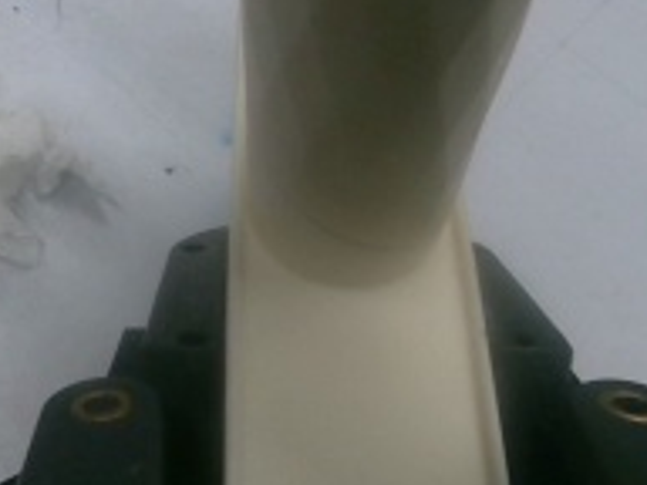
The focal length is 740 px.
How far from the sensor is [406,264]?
9.0 centimetres

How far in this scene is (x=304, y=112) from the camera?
7.6 centimetres

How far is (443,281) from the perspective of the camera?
8.9cm

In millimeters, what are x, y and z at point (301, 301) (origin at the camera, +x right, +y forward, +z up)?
(-3, 86, -7)

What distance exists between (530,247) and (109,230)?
0.116m

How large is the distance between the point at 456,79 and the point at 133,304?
0.116m

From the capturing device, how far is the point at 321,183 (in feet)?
0.270

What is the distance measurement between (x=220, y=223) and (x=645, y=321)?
12.1 cm

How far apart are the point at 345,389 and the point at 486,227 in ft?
0.459

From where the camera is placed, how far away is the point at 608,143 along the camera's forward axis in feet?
0.794

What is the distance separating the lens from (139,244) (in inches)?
6.92

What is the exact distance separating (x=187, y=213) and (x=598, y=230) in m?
0.121

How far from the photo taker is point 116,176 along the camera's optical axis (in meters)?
0.183

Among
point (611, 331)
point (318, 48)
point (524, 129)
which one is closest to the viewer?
point (318, 48)

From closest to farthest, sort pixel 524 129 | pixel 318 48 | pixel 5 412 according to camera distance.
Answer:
pixel 318 48, pixel 5 412, pixel 524 129

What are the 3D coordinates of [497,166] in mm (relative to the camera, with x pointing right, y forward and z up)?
(51, 223, 22)

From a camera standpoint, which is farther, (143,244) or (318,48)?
(143,244)

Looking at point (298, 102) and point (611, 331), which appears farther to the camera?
point (611, 331)

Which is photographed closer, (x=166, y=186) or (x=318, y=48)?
(x=318, y=48)

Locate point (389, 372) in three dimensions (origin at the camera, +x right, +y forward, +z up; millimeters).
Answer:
(7, 81, -14)

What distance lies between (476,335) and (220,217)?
0.113 m

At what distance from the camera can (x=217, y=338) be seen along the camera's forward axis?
0.083 m

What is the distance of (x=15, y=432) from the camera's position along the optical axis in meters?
0.146
